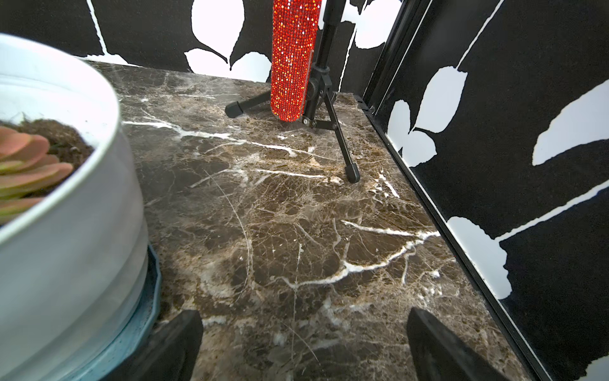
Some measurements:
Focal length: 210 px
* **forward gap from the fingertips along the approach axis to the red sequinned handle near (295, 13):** 14 centimeters
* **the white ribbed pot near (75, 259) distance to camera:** 7 centimeters
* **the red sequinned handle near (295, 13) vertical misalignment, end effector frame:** up: 13 centimeters
